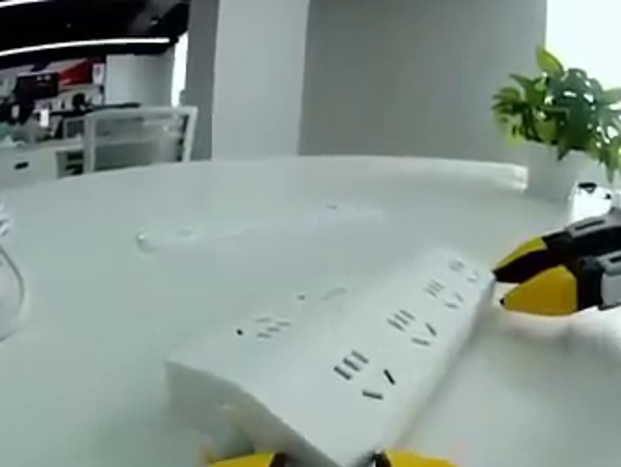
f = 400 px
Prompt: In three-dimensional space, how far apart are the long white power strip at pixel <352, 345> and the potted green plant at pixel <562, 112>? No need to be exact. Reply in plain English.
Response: It comes to 33 in.

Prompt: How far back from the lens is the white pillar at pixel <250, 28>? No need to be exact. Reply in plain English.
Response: Around 97 in.

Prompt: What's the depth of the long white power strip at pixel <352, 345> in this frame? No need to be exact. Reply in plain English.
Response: The camera is 6 in from the long white power strip at pixel <352, 345>.

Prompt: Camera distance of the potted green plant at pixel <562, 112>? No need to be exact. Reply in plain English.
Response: That's 28 in.

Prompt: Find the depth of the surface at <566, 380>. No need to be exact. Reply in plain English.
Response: It's roughly 7 in from the lens.

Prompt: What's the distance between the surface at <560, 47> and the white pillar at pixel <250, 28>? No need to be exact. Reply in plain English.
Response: About 80 in.

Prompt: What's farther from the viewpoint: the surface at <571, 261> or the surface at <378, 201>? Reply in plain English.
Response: the surface at <378, 201>

